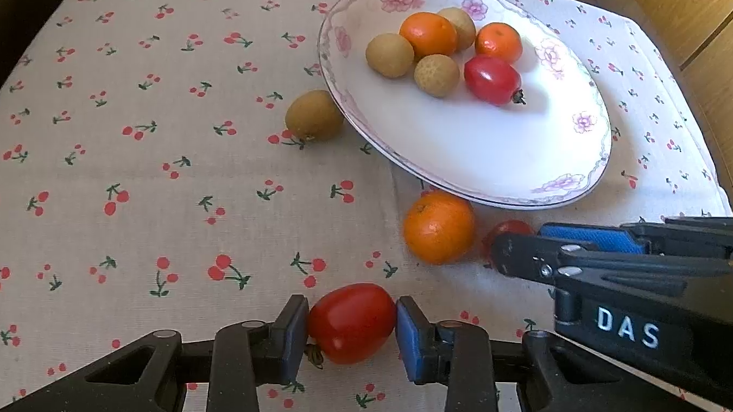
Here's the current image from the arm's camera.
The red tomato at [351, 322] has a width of 1.2 inches.
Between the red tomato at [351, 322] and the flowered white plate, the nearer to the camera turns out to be the red tomato.
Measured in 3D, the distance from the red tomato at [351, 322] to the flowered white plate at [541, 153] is 6.4 inches.
